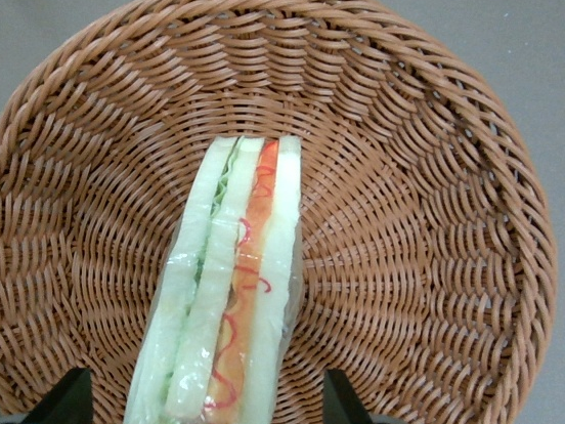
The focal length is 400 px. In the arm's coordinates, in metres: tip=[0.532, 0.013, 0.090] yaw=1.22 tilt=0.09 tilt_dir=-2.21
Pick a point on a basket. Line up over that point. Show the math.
Basket: at (429, 253)
Where the gripper would land: (210, 375)
Error right in the picture ≈ 0.114 m
Error up in the picture ≈ 0.040 m
Picture right, in the arm's axes = (cos(yaw), sin(yaw)) = (cos(1.22), sin(1.22)) = (0.344, 0.939)
Picture up, in the arm's axes = (-sin(yaw), cos(yaw)) = (-0.939, 0.344)
Move = error right * picture right + error up * picture up = 0.114 * (0.344, 0.939) + 0.040 * (-0.939, 0.344) = (0.002, 0.121) m
New position = tip + move = (0.532, 0.013) + (0.002, 0.121) = (0.534, 0.134) m
Distance to move = sqrt(0.002^2 + 0.121^2) = 0.121 m
Lined up to begin with (within 0.02 m)? 0.121 >= 0.02, so no
